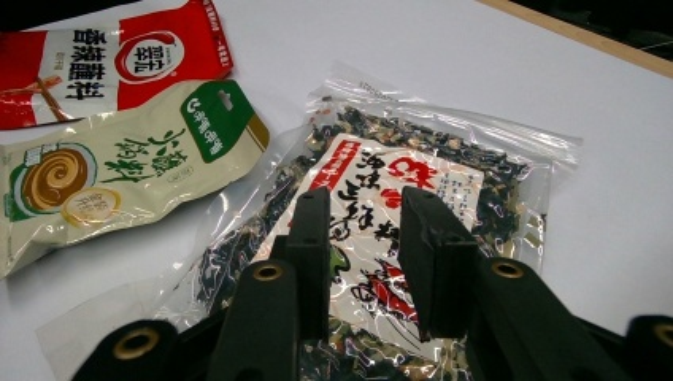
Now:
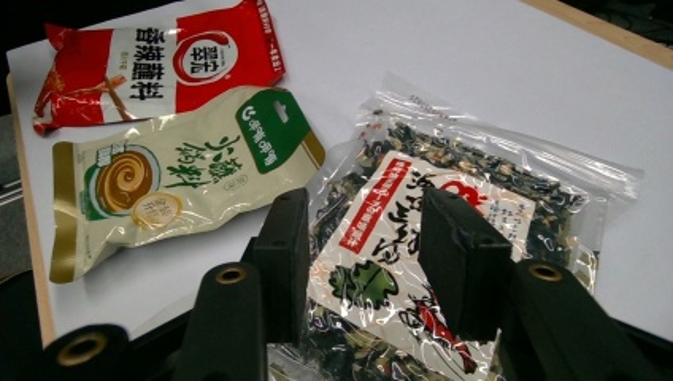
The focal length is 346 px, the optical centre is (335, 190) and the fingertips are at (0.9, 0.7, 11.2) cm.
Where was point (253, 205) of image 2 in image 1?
[198, 194]
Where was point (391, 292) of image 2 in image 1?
[342, 269]
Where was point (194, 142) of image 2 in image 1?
[136, 137]
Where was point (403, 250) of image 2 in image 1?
[354, 226]
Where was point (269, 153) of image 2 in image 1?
[215, 142]
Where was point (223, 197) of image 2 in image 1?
[166, 189]
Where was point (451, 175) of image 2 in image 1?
[401, 152]
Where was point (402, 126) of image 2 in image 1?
[351, 110]
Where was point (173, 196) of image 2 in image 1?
[111, 190]
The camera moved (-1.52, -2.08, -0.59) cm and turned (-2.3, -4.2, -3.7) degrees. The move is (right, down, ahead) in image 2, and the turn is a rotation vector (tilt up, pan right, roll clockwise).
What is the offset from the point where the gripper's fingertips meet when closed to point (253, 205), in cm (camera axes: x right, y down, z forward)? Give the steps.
In image 1: (198, 194)
Lens distortion: small
Corrected for the turn = (198, 194) rotated by (2.3, 4.2, 3.7) degrees = (227, 172)
Shift in y = 172 − 205 = -33 px
Pixels from centre = 172 − 190 = -18 px
Depth = (focal length × move down − pixels from centre × move ahead) ÷ shift = (346 × (-2.08) − (-18) × (-0.59)) ÷ (-33) = (-719.68 − 10.62) ÷ (-33) = -730.3 ÷ (-33) = 22.1 cm
Right of the camera = (x − centre x) × depth ÷ focal length = (253 − 335) × 22.1 ÷ 346 = -5.2 cm
Down from the camera = (y − centre y) × depth ÷ focal length = (205 − 190) × 22.1 ÷ 346 = 1.0 cm
From the fingertips = (right, down, depth) − fingertips = (-5.2, 1.0, 22.1) − (0.9, 0.7, 11.2) = (-6.1, 0.3, 10.9) cm
Between the fingers? no
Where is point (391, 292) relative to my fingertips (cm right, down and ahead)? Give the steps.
In image 1: (342, 269)
Lens distortion: small
Corrected for the turn = (342, 269) rotated by (2.3, 4.2, 3.7) degrees = (363, 256)
Shift in y = 256 − 292 = -36 px
Pixels from centre = 256 − 190 = 66 px
Depth = (focal length × move down − pixels from centre × move ahead) ÷ shift = (346 × (-2.08) − 66 × (-0.59)) ÷ (-36) = (-719.68 − (-38.94)) ÷ (-36) = -680.74 ÷ (-36) = 18.9 cm
Right of the camera = (x − centre x) × depth ÷ focal length = (391 − 335) × 18.9 ÷ 346 = 3.1 cm
Down from the camera = (y − centre y) × depth ÷ focal length = (292 − 190) × 18.9 ÷ 346 = 5.6 cm
From the fingertips = (right, down, depth) − fingertips = (3.1, 5.6, 18.9) − (0.9, 0.7, 11.2) = (2.2, 4.9, 7.7) cm
Between the fingers? no
